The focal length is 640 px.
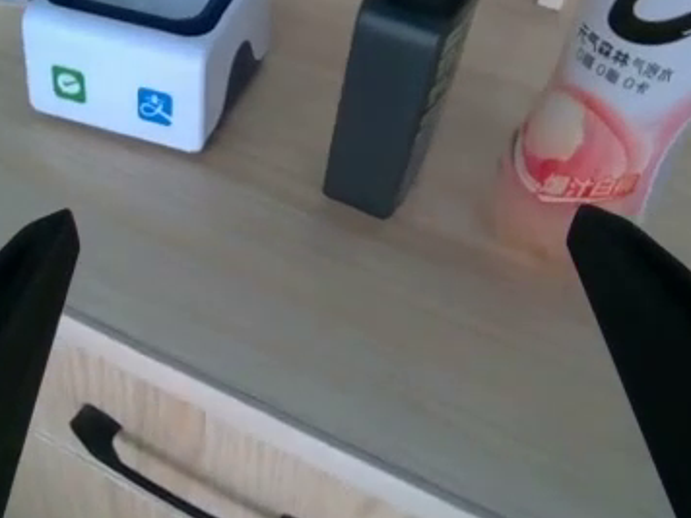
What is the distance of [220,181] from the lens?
31.8 cm

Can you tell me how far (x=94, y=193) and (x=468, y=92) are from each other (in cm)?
23.5

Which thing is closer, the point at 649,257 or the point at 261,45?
the point at 649,257

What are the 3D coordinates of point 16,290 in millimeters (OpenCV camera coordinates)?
(-50, 5, 93)

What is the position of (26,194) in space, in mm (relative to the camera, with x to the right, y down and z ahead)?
(-155, -31, 293)

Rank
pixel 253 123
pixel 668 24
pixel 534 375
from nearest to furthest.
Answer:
pixel 668 24 → pixel 534 375 → pixel 253 123

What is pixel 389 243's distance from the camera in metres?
0.308

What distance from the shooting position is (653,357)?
0.340 ft

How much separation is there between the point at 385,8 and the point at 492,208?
13.3 centimetres

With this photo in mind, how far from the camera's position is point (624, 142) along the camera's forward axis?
24.6cm

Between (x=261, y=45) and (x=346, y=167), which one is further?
(x=261, y=45)

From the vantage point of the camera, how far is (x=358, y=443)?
0.245 meters

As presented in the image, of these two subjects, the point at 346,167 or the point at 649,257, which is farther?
the point at 346,167

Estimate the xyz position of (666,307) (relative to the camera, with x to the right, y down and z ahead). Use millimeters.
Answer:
(48, 7, 101)

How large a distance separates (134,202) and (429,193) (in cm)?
14.9

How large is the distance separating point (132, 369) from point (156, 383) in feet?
0.038

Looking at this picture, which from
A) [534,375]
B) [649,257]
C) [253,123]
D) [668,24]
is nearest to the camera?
[649,257]

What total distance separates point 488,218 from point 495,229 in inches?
0.60

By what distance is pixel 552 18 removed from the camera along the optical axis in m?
0.486

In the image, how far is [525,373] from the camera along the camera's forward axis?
275mm

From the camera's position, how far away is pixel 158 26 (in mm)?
287

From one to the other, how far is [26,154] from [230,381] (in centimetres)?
16.7

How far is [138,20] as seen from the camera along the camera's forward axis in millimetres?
287
